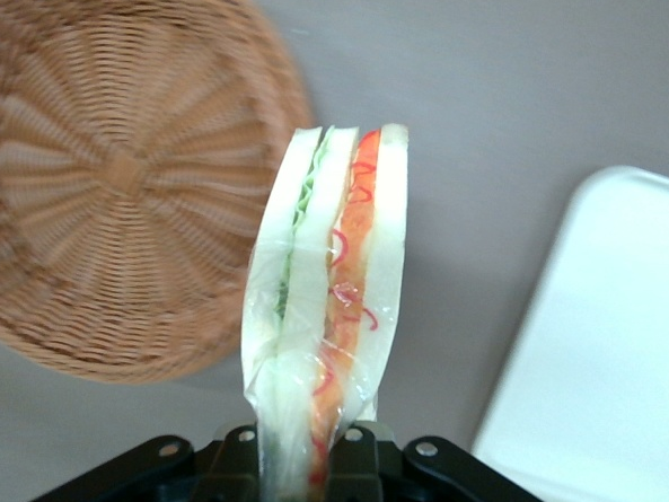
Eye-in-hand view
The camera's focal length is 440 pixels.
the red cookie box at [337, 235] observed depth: not found
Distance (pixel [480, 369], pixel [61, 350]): 0.315 meters
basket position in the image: [106, 176]
